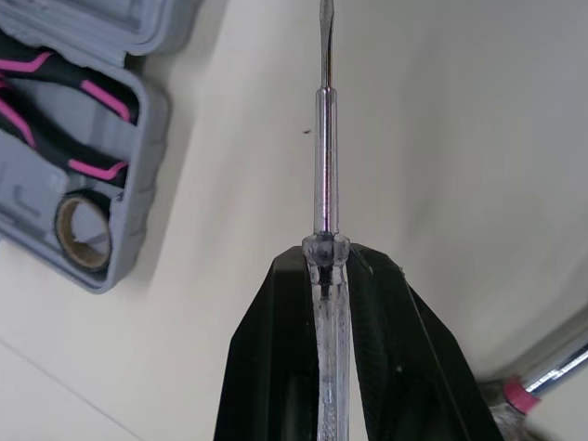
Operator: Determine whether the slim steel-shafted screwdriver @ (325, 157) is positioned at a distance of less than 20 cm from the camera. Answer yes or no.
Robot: yes
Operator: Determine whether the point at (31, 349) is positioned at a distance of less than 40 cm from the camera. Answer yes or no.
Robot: yes
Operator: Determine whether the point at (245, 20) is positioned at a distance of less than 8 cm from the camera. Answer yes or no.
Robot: no
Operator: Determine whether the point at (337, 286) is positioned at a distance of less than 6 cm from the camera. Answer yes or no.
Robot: no
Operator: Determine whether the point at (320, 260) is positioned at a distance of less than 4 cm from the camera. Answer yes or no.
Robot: no
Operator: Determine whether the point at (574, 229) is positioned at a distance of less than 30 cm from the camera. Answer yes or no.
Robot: yes
